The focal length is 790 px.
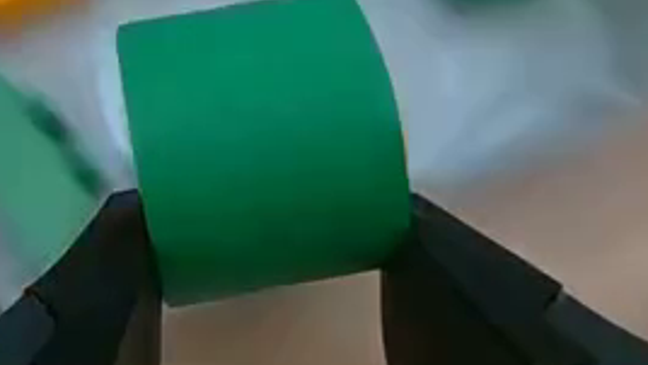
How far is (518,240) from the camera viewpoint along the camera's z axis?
21.1cm

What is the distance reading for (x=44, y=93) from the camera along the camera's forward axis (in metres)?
0.199

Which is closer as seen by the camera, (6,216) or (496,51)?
(6,216)

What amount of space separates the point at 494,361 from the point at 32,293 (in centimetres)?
4.2

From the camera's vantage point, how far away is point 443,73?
212 mm

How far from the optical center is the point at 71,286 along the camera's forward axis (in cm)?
7.4

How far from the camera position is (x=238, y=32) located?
9.8 centimetres

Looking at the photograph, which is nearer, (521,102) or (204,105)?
(204,105)

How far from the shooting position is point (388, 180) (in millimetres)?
95

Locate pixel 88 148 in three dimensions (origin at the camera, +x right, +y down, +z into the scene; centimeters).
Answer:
(-6.1, -0.9, 19.7)

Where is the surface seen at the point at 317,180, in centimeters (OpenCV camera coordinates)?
(-0.1, 0.0, 9.4)

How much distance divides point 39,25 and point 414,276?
5.90 inches

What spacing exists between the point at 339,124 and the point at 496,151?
4.88 inches

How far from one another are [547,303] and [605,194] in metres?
0.144

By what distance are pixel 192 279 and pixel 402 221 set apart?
0.026 meters

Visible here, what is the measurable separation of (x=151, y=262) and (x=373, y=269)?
0.029 m

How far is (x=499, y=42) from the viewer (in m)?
0.214

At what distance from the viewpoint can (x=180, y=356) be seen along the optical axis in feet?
0.646

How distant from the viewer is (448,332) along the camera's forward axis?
0.268 ft

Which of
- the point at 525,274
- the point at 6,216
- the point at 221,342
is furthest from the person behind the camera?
the point at 221,342

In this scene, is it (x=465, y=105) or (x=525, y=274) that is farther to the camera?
(x=465, y=105)

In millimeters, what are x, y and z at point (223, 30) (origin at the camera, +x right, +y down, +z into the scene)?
(-13, -19, 99)

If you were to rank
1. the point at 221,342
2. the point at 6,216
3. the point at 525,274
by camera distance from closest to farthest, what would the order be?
the point at 525,274 → the point at 6,216 → the point at 221,342
